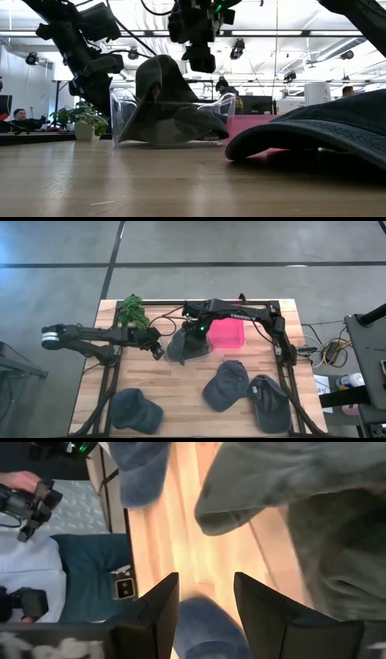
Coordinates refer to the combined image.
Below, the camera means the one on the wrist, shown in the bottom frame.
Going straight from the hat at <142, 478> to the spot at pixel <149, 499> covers 0.043 metres.
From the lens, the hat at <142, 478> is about 0.382 metres away.
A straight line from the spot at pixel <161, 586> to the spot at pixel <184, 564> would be 0.289 metres long.
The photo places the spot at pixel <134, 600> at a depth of 0.475 metres.
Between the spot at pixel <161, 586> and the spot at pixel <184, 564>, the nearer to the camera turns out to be the spot at pixel <161, 586>.
